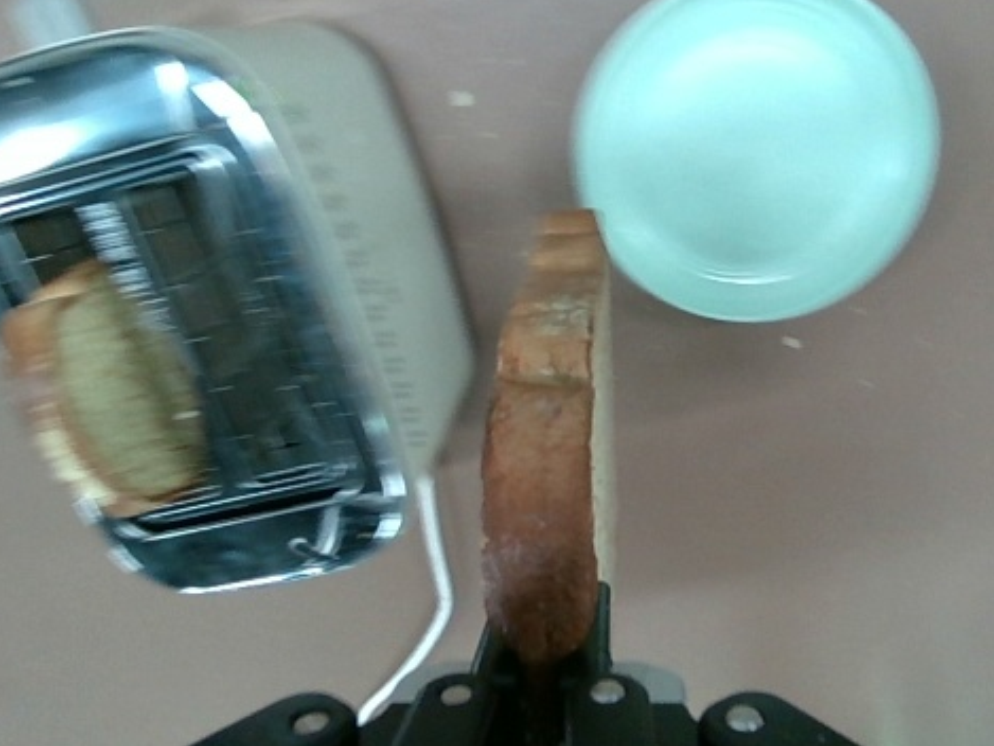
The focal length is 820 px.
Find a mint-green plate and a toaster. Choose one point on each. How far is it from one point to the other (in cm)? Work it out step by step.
Mint-green plate: at (757, 123), depth ≈ 47.5 cm
Toaster: at (236, 172), depth ≈ 31.7 cm
Offset in the image plane ≈ 23.8 cm
Depth offset = 47.5 − 31.7 = 15.8 cm
Distance = √(offset in the image plane² + depth offset²) = √(23.8² + 15.8²) = 28.6 cm
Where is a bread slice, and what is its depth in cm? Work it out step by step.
Location: (113, 403)
Edges: (43, 288), (169, 499)
Size in pixels = √((169 − 43)² + (499 − 288)²) = 246 px
Real size ≈ 10.0 cm
Depth = focal length × real size / size in pixels = 820 × 10.0 / 246 = 33.3 cm
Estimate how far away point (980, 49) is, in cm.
46.1
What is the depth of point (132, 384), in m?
0.338
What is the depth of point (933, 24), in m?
0.457
